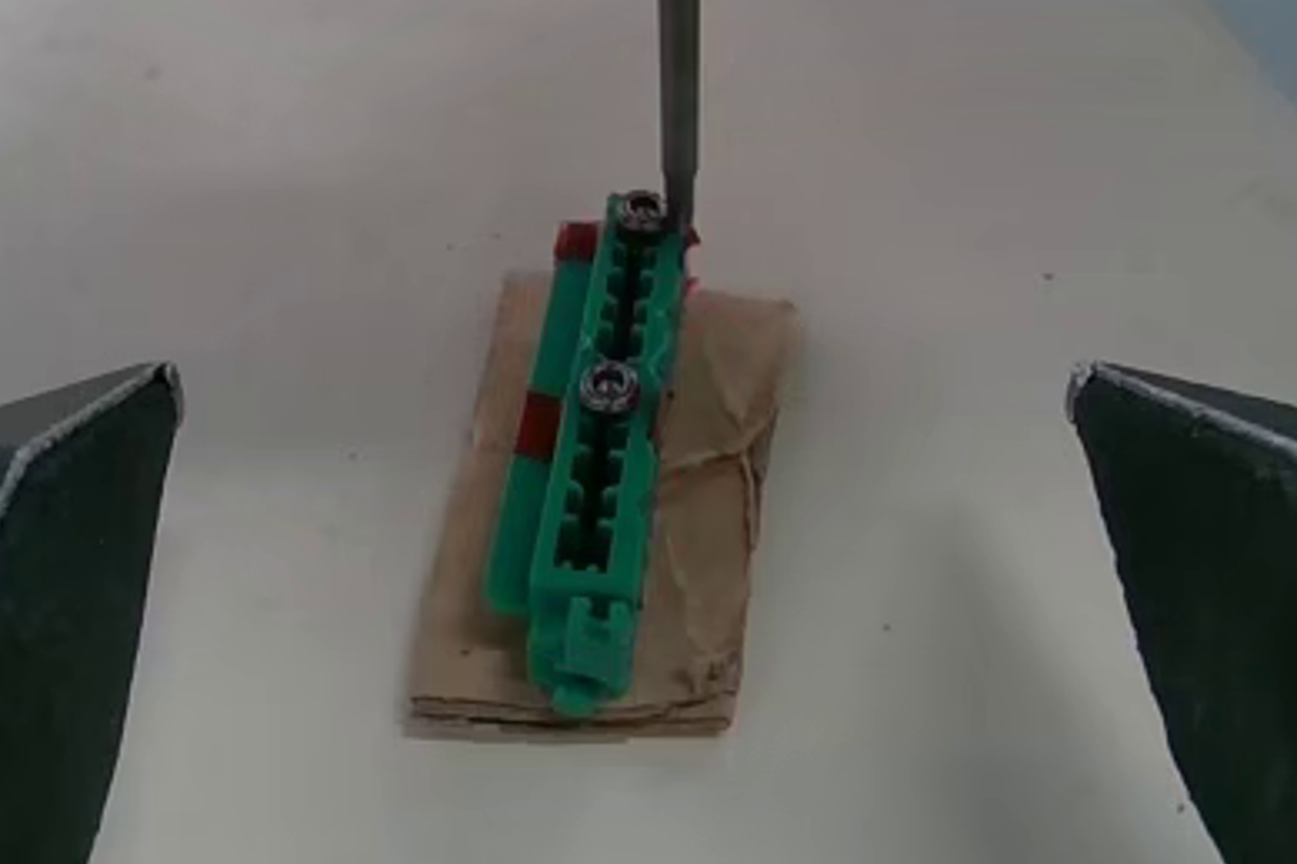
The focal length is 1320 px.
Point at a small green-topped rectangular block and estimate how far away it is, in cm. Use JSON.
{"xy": [575, 515], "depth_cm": 11.0}
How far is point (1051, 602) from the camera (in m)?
0.112
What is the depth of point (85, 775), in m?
0.079
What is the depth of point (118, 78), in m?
0.171
